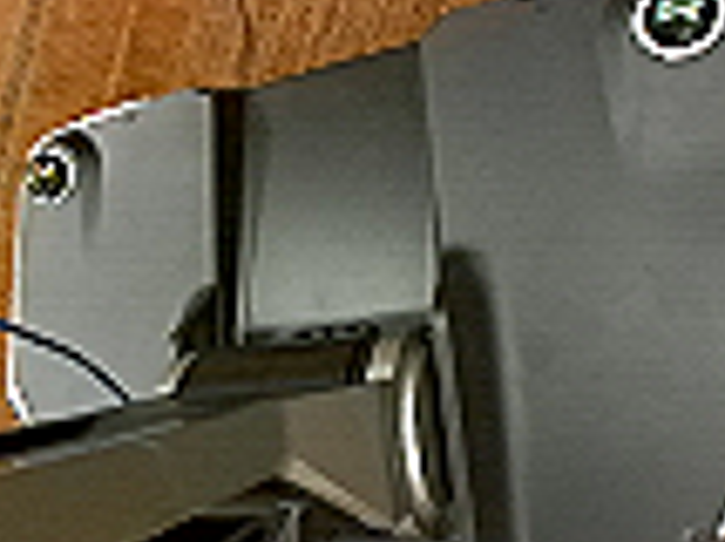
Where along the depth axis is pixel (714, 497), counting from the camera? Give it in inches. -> About 13.0 inches from the camera.
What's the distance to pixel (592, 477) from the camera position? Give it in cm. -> It's roughly 35.3 centimetres from the lens.
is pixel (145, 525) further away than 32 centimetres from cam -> Nope.
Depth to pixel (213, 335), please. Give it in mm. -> I'd say 490 millimetres.
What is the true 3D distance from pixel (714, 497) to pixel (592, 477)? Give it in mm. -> My estimate is 66 millimetres.
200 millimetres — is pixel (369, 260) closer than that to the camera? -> Nope.
